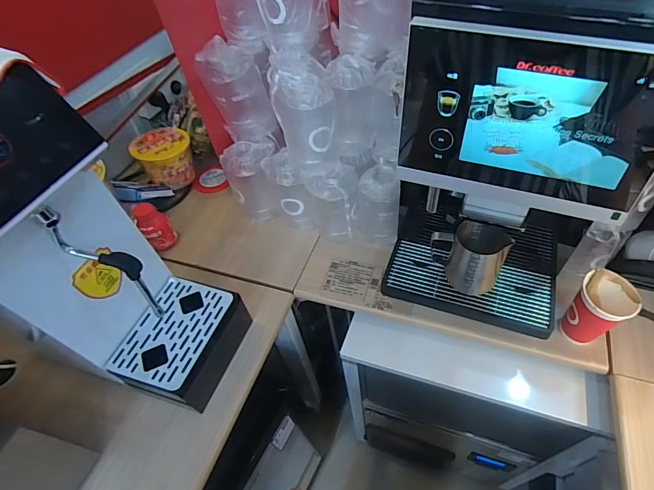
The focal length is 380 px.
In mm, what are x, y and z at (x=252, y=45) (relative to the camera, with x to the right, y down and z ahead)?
(-150, -414, 809)

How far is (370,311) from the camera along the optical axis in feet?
2.402

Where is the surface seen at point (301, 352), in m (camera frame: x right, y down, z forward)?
(-0.064, 0.288, 1.028)

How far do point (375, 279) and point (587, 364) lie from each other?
41.4cm

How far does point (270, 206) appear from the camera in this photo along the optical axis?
91.4cm

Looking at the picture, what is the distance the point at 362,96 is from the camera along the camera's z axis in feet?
2.398

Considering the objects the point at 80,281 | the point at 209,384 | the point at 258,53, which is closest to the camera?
the point at 80,281

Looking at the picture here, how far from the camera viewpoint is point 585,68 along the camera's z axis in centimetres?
73.1

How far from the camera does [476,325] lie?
0.691 meters

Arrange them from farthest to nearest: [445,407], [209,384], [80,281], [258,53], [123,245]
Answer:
[445,407] > [258,53] > [209,384] > [123,245] > [80,281]

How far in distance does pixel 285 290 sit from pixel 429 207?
36.2 centimetres

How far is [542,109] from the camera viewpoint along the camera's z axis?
1.158ft

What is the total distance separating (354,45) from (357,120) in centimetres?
14.3

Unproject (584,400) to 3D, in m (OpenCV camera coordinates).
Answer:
(0.463, 0.280, 0.631)

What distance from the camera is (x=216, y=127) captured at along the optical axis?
0.868m

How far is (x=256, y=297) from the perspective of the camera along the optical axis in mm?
790

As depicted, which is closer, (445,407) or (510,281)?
(510,281)

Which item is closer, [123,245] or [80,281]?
[80,281]

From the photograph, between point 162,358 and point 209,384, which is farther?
point 209,384

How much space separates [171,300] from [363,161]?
0.454m

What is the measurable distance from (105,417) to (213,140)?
56.7 cm

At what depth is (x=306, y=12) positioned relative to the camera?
0.753 meters

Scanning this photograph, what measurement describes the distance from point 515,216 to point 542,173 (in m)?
0.109
